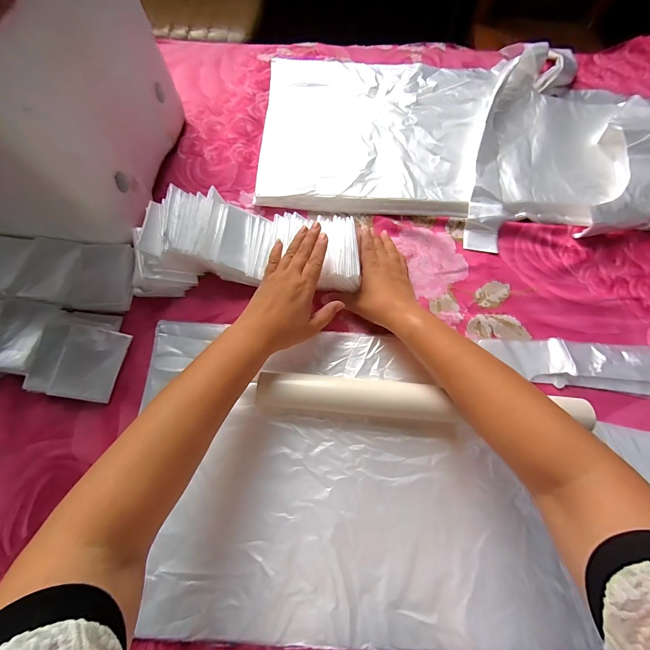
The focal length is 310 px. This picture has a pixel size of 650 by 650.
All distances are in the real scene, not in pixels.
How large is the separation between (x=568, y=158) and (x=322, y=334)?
467mm

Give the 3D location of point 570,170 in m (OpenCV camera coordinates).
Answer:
(0.370, -0.233, 0.462)

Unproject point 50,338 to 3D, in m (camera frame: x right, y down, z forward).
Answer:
(-0.327, 0.016, 0.366)

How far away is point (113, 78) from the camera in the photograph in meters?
0.368

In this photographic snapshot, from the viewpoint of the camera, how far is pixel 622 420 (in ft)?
1.185

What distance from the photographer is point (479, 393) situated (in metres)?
0.275

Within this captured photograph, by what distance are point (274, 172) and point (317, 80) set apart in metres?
0.204

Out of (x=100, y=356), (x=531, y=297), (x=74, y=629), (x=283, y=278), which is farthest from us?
(x=531, y=297)

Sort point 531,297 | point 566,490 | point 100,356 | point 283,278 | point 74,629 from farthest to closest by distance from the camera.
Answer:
1. point 531,297
2. point 100,356
3. point 283,278
4. point 566,490
5. point 74,629

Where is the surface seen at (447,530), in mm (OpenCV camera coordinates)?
(129, 215, 322)

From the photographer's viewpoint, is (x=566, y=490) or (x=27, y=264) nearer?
(x=566, y=490)

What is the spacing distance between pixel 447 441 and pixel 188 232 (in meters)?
0.400

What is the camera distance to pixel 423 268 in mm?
430

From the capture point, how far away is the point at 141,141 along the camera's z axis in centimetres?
42.4

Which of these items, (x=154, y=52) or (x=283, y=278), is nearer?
(x=283, y=278)

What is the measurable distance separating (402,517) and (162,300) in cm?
39.2

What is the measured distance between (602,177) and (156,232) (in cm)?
63.6

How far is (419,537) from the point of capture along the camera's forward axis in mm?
319

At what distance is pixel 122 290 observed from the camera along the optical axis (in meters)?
0.398

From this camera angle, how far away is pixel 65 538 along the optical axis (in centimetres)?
18.2

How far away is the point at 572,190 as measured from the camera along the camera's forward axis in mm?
445

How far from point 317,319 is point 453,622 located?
0.322 metres
